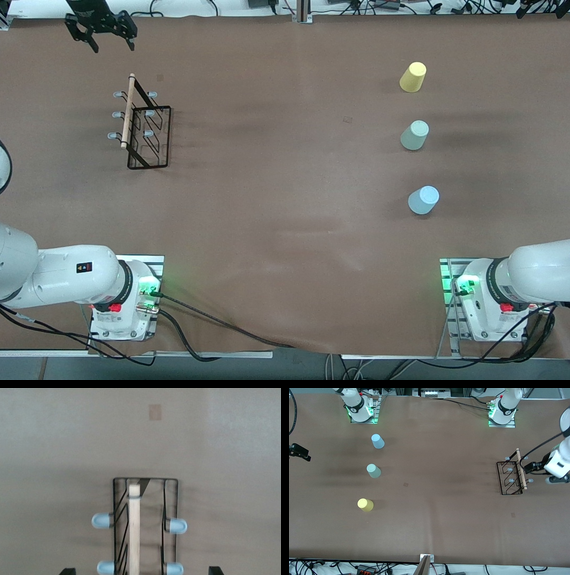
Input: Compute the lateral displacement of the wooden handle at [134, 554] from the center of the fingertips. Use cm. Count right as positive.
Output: -2.0
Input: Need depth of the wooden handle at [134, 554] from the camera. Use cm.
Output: 29.1
